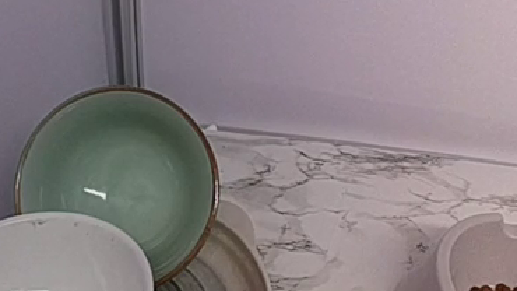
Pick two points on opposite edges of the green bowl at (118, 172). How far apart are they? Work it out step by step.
Real size ≈ 11.7 cm
Opposite edges: (37, 127), (213, 219)
Size in the image = √((213 - 37)² + (219 - 127)²) = 199 px
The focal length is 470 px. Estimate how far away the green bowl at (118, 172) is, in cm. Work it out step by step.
Distance = focal length · real size / size in the image = 470 · 11.7 / 199 = 27.6 cm
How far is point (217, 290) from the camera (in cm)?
27.2
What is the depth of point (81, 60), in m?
0.421
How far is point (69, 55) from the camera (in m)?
0.397
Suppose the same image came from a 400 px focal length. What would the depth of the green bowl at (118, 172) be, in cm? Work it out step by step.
Distance = focal length · real size / size in the image = 400 · 11.7 / 199 = 23.5 cm
